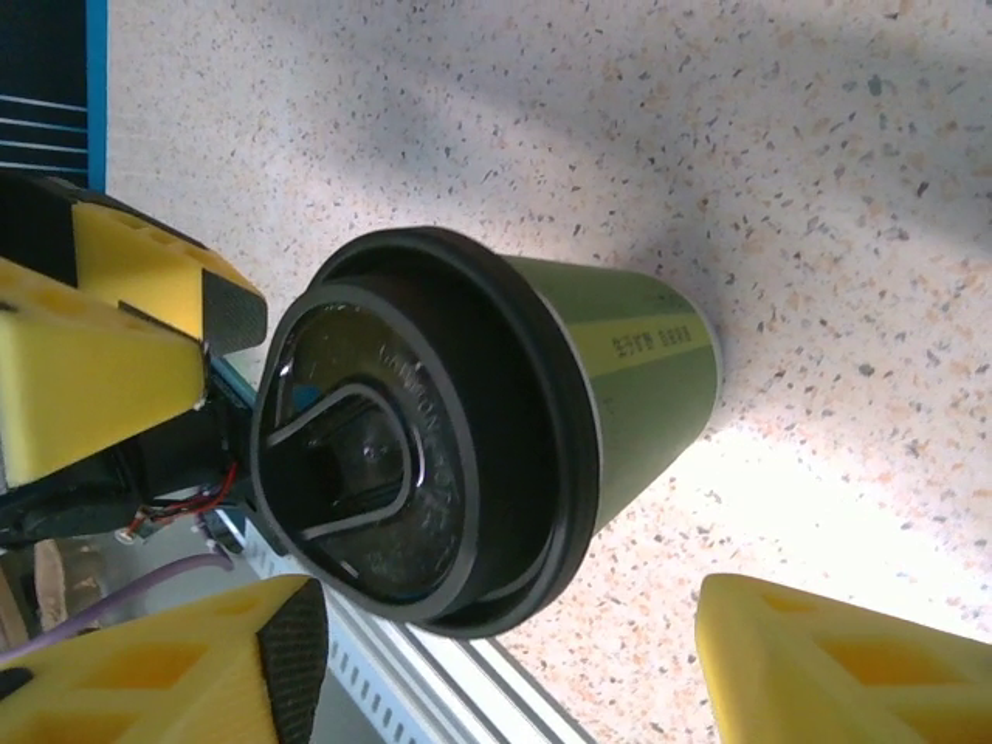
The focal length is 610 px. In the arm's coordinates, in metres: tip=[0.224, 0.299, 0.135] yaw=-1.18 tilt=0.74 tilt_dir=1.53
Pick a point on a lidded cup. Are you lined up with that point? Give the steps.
Lidded cup: at (465, 450)
Spot straight below the gripper: (561, 568)
Error right in the picture ~ -0.011 m
Error up in the picture ~ 0.022 m
Picture right, in the arm's axes = (cos(yaw), sin(yaw)) = (cos(-1.18), sin(-1.18)) = (0.381, -0.925)
Picture up, in the arm's axes = (-sin(yaw), cos(yaw)) = (0.925, 0.381)
Move = error right * picture right + error up * picture up = -0.011 * (0.381, -0.925) + 0.022 * (0.925, 0.381) = (0.016, 0.019) m
New position = tip + move = (0.224, 0.299) + (0.016, 0.019) = (0.240, 0.318) m
Distance to move = sqrt(0.016**2 + 0.019**2) = 0.025 m
Lined up (within 0.02 m)? 0.025 >= 0.02, so no
